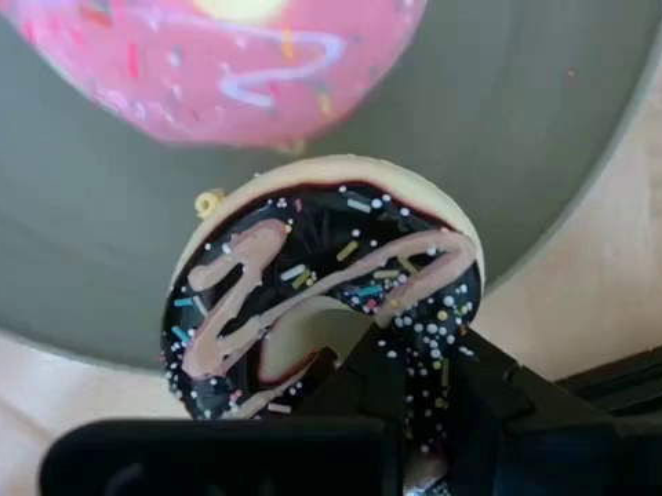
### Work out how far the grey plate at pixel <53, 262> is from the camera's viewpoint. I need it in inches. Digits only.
5.2

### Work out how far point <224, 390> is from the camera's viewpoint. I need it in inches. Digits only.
3.8

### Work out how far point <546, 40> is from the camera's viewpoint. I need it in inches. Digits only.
4.0

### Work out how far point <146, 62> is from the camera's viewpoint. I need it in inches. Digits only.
4.3

